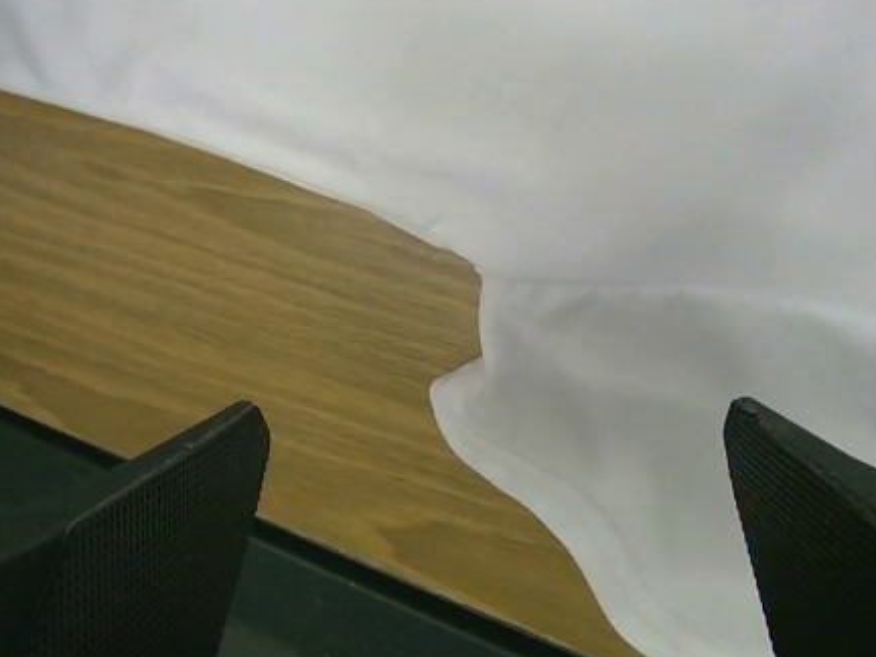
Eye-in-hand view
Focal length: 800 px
how far r the fingers from the white cloth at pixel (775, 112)
(Unit: cm) A rough figure will do. Say it as you would aloud.
Answer:
Ten centimetres.
